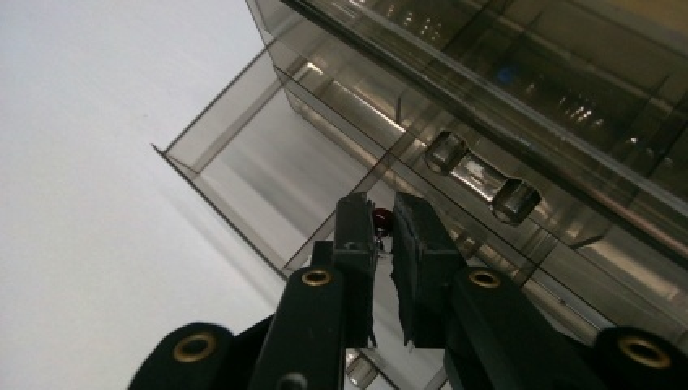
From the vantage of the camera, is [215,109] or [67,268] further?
[67,268]

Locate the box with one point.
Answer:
(520, 90)

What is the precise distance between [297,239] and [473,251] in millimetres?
91

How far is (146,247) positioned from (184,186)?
41mm

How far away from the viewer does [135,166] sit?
222mm

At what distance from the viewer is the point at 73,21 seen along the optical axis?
269 mm

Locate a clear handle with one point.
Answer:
[481,176]

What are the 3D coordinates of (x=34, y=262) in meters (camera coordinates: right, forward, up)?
(-0.185, 0.210, -0.041)

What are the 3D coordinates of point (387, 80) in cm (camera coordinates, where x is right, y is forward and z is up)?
(1.4, 11.3, 3.7)

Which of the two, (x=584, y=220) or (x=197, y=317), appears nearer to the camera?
(x=584, y=220)

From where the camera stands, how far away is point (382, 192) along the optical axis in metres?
0.20

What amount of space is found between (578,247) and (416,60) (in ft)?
0.25

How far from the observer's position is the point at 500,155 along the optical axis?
0.325 feet

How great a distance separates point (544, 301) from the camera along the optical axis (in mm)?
167

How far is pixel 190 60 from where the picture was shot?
24.3 cm

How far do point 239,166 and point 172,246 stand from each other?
0.06m

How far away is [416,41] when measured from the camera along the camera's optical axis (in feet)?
0.34

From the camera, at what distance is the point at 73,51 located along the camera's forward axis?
26.0 centimetres

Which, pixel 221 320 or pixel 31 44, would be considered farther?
pixel 31 44
